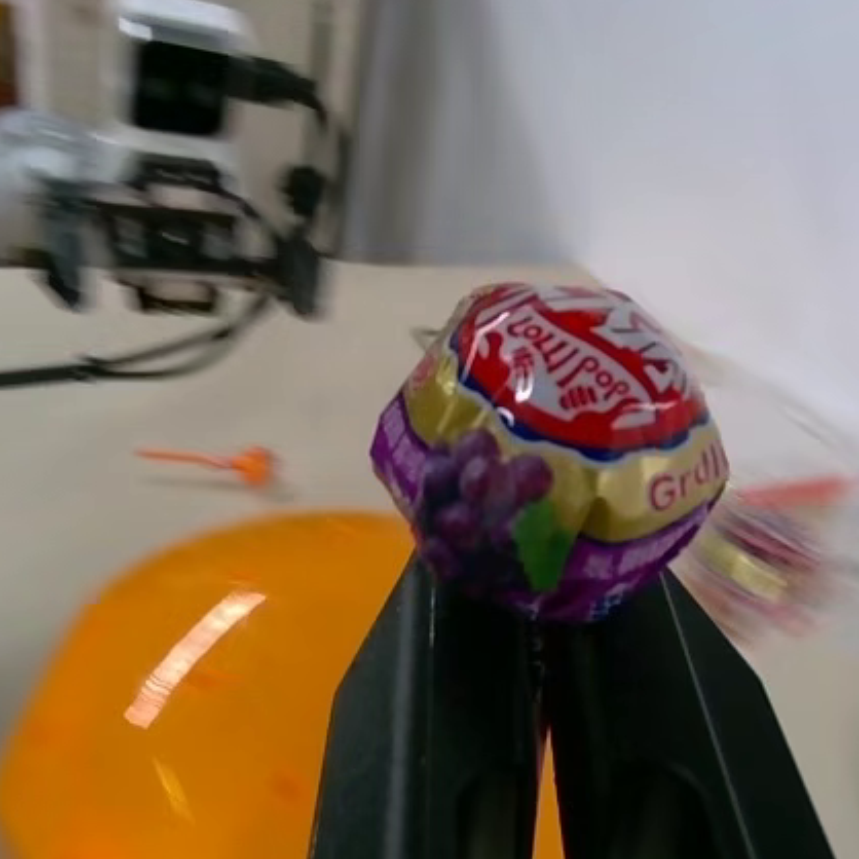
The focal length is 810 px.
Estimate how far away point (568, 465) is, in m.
0.06
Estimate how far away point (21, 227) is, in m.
0.33
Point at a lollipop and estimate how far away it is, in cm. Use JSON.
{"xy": [547, 455], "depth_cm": 6.2}
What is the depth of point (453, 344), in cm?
7.1
